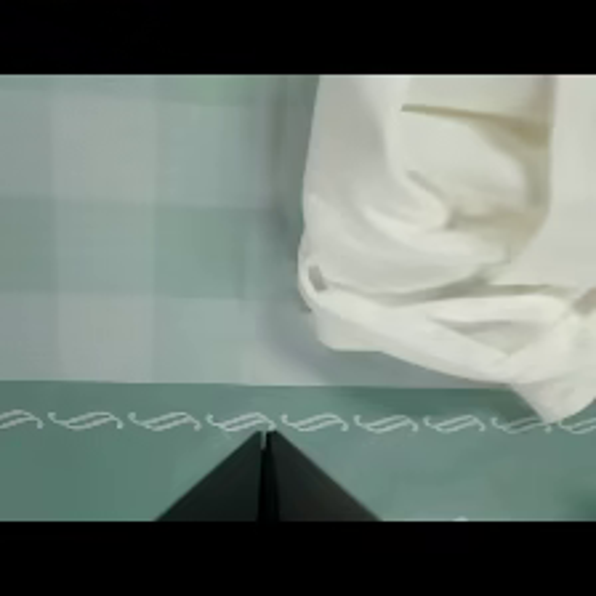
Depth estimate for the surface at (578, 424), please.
I'd estimate 331 millimetres.
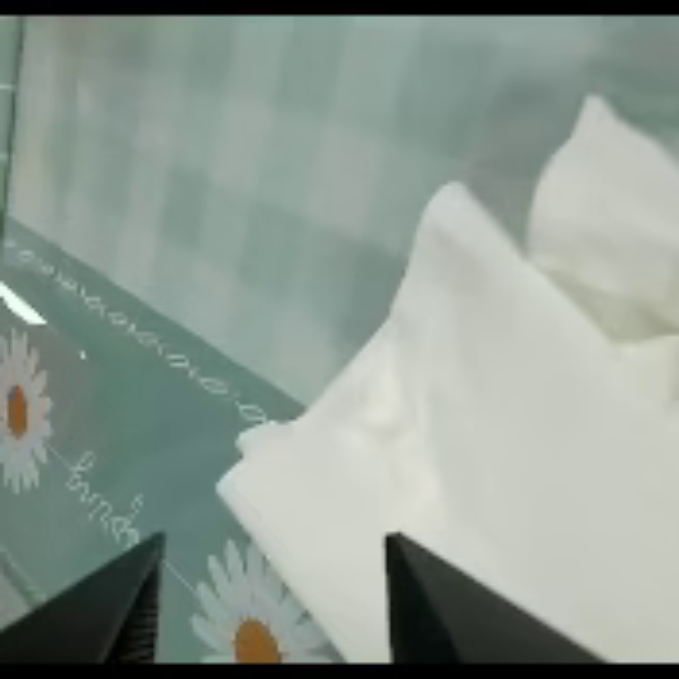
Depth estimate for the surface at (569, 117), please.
I'd estimate 304 millimetres.
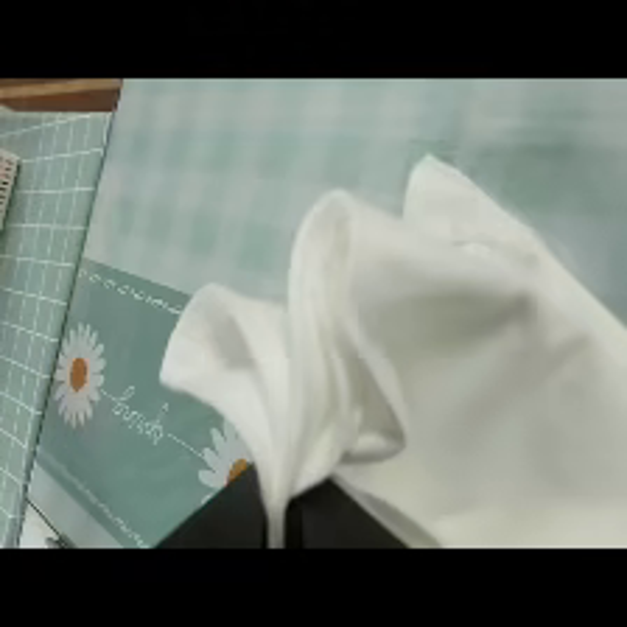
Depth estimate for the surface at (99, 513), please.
I'd estimate 716 millimetres.
